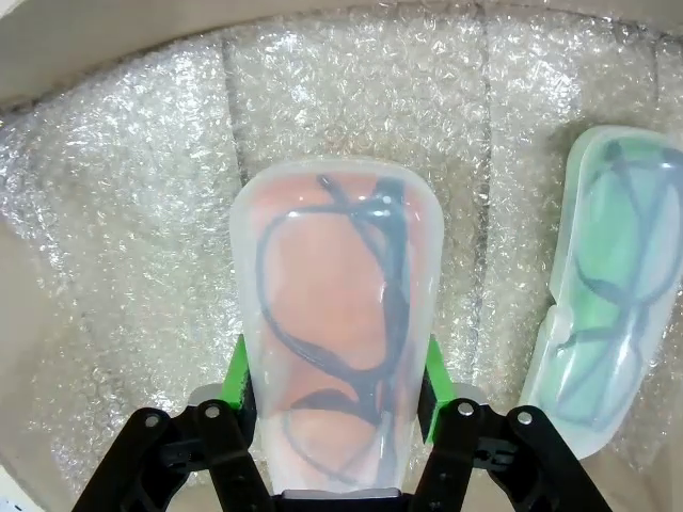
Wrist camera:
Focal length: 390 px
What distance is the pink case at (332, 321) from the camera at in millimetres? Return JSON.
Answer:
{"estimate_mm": 112}
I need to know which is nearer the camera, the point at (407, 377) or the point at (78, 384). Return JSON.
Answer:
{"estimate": "point at (407, 377)"}
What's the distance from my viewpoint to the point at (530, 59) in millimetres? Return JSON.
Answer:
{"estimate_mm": 117}
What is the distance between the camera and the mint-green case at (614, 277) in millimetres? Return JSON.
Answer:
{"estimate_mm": 126}
